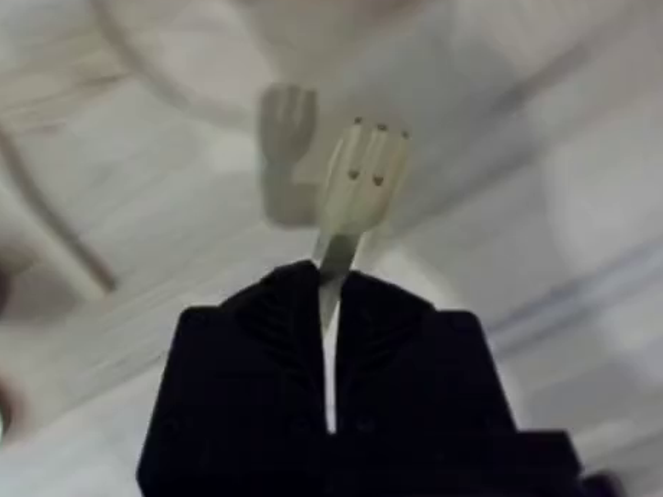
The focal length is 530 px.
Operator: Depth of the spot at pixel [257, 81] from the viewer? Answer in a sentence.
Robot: From the lens, the spot at pixel [257, 81] is about 0.236 metres away.
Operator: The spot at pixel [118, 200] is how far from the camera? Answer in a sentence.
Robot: The spot at pixel [118, 200] lies at roughly 0.262 metres from the camera.
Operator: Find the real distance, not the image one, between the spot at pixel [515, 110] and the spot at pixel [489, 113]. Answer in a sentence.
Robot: Going straight from the spot at pixel [515, 110] to the spot at pixel [489, 113] covers 0.012 metres.
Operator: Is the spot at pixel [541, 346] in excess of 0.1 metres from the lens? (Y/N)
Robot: Y
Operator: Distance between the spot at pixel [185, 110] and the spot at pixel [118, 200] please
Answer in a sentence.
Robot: The direct distance between the spot at pixel [185, 110] and the spot at pixel [118, 200] works out to 0.060 metres.
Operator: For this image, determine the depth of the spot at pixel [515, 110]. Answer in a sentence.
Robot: The range from the camera to the spot at pixel [515, 110] is 0.250 metres.
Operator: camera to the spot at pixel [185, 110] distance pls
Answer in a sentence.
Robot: The scene depth at the spot at pixel [185, 110] is 0.241 metres.
